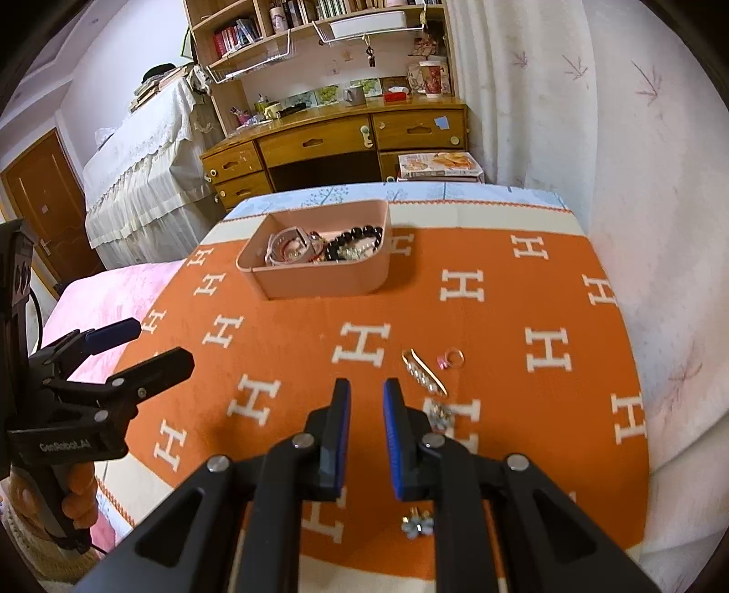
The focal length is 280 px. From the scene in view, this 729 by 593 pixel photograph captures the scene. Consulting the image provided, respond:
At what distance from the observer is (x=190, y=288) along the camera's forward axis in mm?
378

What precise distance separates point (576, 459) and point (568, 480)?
1.8 cm

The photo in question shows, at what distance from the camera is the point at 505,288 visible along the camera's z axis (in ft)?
0.871

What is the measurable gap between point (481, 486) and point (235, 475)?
73mm

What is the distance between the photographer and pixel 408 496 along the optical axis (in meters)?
0.067

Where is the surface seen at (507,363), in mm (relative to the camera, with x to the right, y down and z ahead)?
(121, 42, 214)

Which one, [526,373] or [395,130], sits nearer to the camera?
[526,373]

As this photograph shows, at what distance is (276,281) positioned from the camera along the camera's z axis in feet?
0.964

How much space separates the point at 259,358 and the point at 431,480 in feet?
0.775

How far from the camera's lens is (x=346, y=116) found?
2.769 feet

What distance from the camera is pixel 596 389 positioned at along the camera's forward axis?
0.572ft

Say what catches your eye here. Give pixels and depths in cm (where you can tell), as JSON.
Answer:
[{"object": "black bead bracelet", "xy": [351, 236]}, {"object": "pink tray", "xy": [319, 278], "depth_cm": 28.3}, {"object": "pink ring", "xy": [450, 357]}, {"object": "rhinestone hair clip", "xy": [423, 371], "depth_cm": 22.4}]

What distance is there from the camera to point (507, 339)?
22.8cm

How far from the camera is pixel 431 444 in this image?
3.03 inches

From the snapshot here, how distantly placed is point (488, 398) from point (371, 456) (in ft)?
0.333

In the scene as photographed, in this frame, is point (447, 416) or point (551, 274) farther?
point (551, 274)

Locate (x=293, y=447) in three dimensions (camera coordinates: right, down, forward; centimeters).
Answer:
(-2.2, 4.1, 7.6)

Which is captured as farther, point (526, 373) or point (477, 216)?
point (477, 216)
